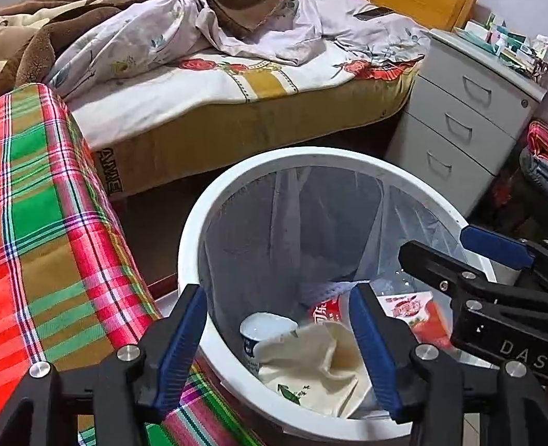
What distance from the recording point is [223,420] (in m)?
0.134

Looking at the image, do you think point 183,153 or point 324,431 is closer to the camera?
point 324,431

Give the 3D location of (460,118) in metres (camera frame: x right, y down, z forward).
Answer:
(0.554, -0.305, 0.793)

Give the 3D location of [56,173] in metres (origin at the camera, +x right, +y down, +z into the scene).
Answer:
(-0.182, -0.039, 0.219)

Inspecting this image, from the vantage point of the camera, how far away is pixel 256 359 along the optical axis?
22.2 cm

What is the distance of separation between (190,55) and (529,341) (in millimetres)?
815

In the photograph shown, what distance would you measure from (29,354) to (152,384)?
131mm

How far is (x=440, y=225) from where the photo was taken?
0.856 feet

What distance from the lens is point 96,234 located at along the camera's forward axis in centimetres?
19.1

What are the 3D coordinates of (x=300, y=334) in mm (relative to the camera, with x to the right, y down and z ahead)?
(18, 74, 204)

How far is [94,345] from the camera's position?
145mm

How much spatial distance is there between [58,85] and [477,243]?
62.3cm

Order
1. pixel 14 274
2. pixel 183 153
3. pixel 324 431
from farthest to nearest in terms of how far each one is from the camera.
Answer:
pixel 183 153 > pixel 14 274 > pixel 324 431

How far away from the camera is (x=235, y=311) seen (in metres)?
0.276

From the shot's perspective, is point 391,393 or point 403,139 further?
point 403,139

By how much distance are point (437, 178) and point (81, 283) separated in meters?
1.031

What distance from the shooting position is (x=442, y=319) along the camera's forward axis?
193 millimetres

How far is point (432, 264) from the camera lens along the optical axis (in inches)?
5.69

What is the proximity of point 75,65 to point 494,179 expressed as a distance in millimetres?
1094

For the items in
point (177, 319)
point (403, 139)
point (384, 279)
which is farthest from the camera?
point (403, 139)

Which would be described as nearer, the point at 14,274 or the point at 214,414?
the point at 214,414

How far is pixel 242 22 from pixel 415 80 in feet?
1.806

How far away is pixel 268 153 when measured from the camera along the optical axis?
0.260 meters
